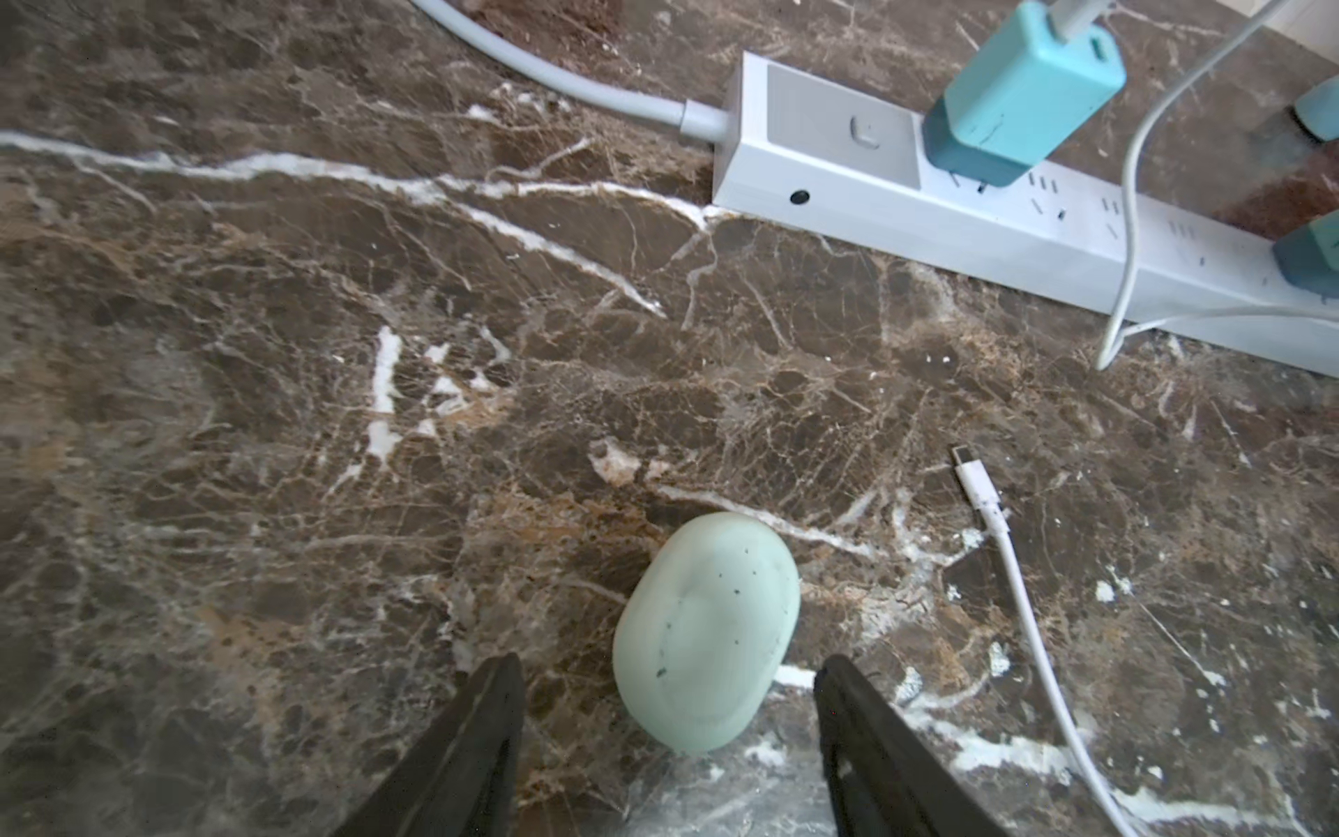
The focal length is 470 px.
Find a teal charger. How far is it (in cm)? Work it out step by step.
Position in the image: (1034, 82)
Edges: (974, 57), (1065, 138)
Span in pixels = sqrt((1065 - 974)^2 + (138 - 57)^2) = 122 px
True span ≈ 4.3 cm
Depth = focal length * true span / span in pixels = 470 * 4.3 / 122 = 16.6 cm
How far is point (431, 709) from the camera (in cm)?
12.1
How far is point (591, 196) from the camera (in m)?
0.18
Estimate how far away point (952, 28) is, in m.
0.28
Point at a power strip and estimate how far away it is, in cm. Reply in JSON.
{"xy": [825, 167], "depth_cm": 17.1}
